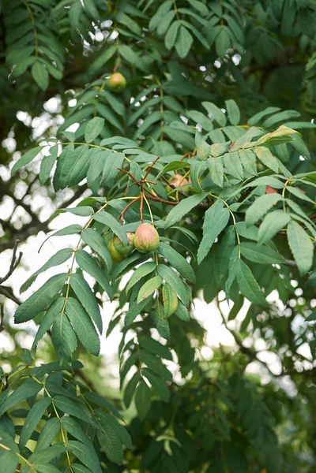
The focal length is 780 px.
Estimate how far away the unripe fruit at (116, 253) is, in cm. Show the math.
Edges: (108, 242), (122, 261)
True span ≈ 2.0 cm
Apparent span = √((122 − 108)² + (261 − 242)²) = 24 px
Depth = focal length × true span / apparent span = 780 × 2.0 / 24 = 65.0 cm
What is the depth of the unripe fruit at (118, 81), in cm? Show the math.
Edges: (117, 72), (117, 90)
True span ≈ 2.3 cm
Apparent span = 90 − 72 = 18 px
Depth = focal length × true span / apparent span = 780 × 2.3 / 18 = 99.7 cm
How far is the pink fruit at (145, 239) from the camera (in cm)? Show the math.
Edges: (146, 222), (146, 252)
True span ≈ 2.5 cm
Apparent span = 252 − 222 = 30 px
Depth = focal length × true span / apparent span = 780 × 2.5 / 30 = 65.0 cm
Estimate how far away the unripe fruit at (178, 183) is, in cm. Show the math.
Edges: (168, 181), (190, 181)
True span ≈ 2.2 cm
Apparent span = 190 − 168 = 22 px
Depth = focal length × true span / apparent span = 780 × 2.2 / 22 = 78.0 cm
